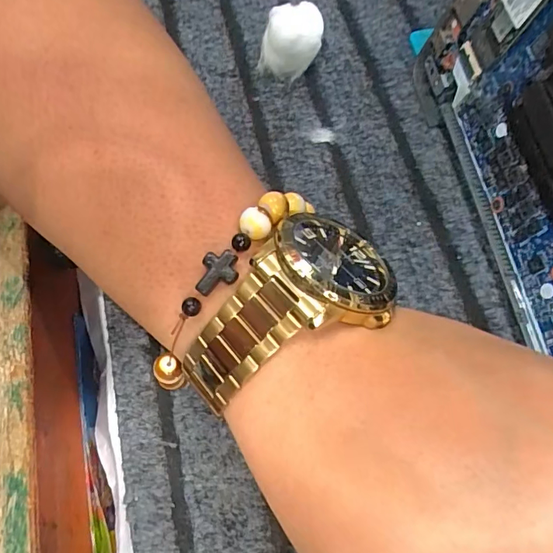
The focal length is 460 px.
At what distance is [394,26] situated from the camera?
0.292 metres

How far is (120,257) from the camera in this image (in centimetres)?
14.8

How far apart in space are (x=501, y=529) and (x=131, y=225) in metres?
0.125

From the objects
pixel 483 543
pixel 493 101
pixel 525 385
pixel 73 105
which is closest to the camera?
pixel 483 543

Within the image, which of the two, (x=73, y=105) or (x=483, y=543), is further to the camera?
(x=73, y=105)

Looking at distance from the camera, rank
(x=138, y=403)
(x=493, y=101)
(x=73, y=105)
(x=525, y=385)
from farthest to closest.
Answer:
(x=493, y=101), (x=138, y=403), (x=73, y=105), (x=525, y=385)

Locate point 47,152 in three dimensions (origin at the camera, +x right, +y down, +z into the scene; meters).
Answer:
(-0.081, -0.043, 0.159)

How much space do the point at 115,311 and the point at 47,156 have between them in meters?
0.074

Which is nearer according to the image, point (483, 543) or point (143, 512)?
point (483, 543)

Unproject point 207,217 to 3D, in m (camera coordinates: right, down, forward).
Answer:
(-0.022, -0.018, 0.144)

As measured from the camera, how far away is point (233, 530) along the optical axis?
0.169 m

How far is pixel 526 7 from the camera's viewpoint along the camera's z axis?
0.199 metres

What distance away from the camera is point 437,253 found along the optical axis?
0.741 ft

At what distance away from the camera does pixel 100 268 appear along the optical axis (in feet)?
0.508

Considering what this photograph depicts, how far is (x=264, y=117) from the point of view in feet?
0.844

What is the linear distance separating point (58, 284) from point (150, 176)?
145 mm

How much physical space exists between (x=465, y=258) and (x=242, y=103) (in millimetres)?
144

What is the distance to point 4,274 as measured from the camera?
0.211 metres

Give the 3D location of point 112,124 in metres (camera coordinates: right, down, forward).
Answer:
(-0.056, -0.051, 0.154)

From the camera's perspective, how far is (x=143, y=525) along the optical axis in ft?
0.548

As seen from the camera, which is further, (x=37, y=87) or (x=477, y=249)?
(x=477, y=249)

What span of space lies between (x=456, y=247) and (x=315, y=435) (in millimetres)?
144

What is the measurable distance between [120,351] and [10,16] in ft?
0.443
